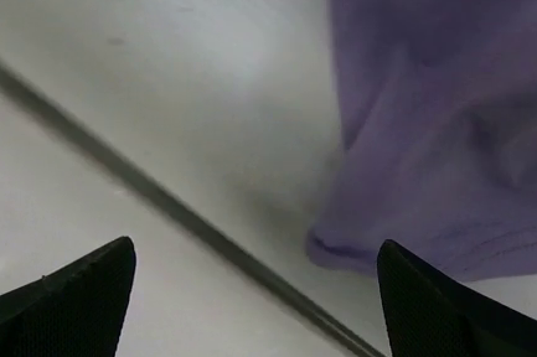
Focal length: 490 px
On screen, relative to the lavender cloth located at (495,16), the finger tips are lower.
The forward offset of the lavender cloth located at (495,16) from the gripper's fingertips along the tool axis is 8.0 cm.
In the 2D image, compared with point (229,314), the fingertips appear higher.
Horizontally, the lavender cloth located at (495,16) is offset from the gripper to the right.
